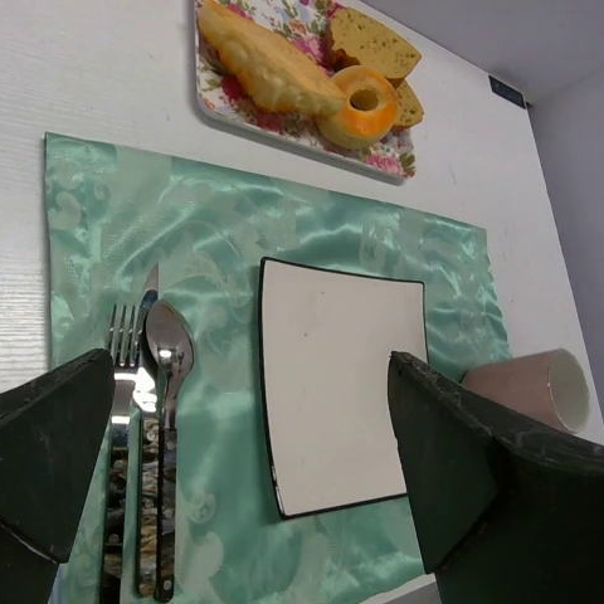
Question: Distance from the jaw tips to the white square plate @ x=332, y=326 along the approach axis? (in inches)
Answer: 7.9 in

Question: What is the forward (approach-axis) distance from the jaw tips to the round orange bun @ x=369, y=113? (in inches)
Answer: 16.0 in

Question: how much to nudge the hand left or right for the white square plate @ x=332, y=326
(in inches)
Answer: right by 2.6 in

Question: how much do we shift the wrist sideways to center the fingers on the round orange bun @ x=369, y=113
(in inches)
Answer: right by 4.4 in

